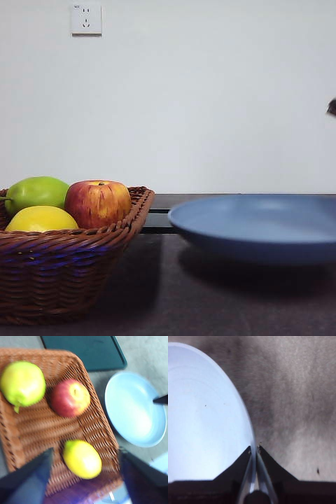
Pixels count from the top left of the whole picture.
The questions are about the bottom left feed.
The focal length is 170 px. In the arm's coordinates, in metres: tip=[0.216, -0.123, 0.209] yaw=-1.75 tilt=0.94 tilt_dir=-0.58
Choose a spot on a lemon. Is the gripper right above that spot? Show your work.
Lemon: at (82, 459)
Where the gripper would land: (30, 482)
Gap right in the picture ≈ 0.065 m
Gap up in the picture ≈ 0.033 m
Picture right, in the arm's axes = (cos(yaw), sin(yaw)) = (cos(-1.75), sin(-1.75)) = (-0.178, -0.984)
Picture up, in the arm's axes = (-sin(yaw), cos(yaw)) = (0.984, -0.178)
Move = gap right · picture right + gap up · picture up = 0.065 · (-0.178, -0.984) + 0.033 · (0.984, -0.178) = (0.021, -0.070) m
New position = tip + move = (0.216, -0.123) + (0.021, -0.070) = (0.237, -0.193) m
Distance to move = √(0.021² + (-0.070)²) = 0.073 m
Lined up (within 0.02 m)? 0.073 ≥ 0.02, so no
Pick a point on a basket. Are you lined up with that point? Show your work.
Basket: at (30, 437)
Where the gripper would land: (30, 482)
Gap right in the picture ≈ -0.014 m
Gap up in the picture ≈ 0.077 m
Picture right, in the arm's axes = (cos(yaw), sin(yaw)) = (cos(-1.75), sin(-1.75)) = (-0.178, -0.984)
Picture up, in the arm's axes = (-sin(yaw), cos(yaw)) = (0.984, -0.178)
Move = gap right · picture right + gap up · picture up = -0.014 · (-0.178, -0.984) + 0.077 · (0.984, -0.178) = (0.078, 0.000) m
New position = tip + move = (0.216, -0.123) + (0.078, 0.000) = (0.294, -0.123) m
Distance to move = √(0.078² + 0.000²) = 0.078 m
Lined up (within 0.02 m)? 0.078 ≥ 0.02, so no
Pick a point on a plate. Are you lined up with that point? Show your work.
Plate: at (135, 409)
Where the gripper would land: (30, 482)
Gap right in the picture ≈ 0.272 m
Gap up in the picture ≈ 0.219 m
Picture right, in the arm's axes = (cos(yaw), sin(yaw)) = (cos(-1.75), sin(-1.75)) = (-0.178, -0.984)
Picture up, in the arm's axes = (-sin(yaw), cos(yaw)) = (0.984, -0.178)
Move = gap right · picture right + gap up · picture up = 0.272 · (-0.178, -0.984) + 0.219 · (0.984, -0.178) = (0.167, -0.307) m
New position = tip + move = (0.216, -0.123) + (0.167, -0.307) = (0.383, -0.430) m
Distance to move = √(0.167² + (-0.307)²) = 0.349 m
Lined up (within 0.02 m)? 0.349 ≥ 0.02, so no
